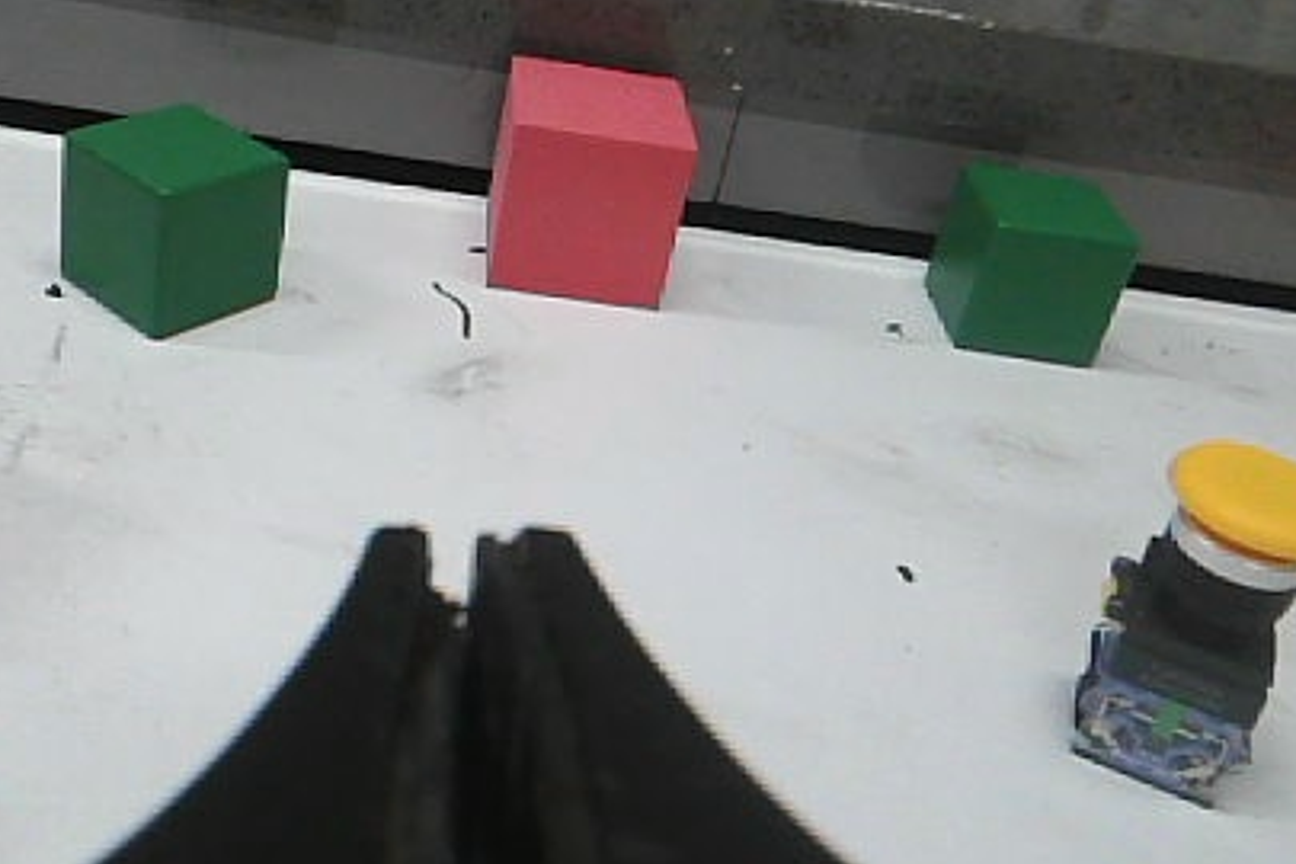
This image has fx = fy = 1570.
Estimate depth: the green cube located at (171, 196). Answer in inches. 17 inches
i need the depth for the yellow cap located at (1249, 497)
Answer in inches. 13 inches
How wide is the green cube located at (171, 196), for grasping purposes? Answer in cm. 7 centimeters
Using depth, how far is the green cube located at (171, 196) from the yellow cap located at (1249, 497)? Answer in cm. 28 centimeters
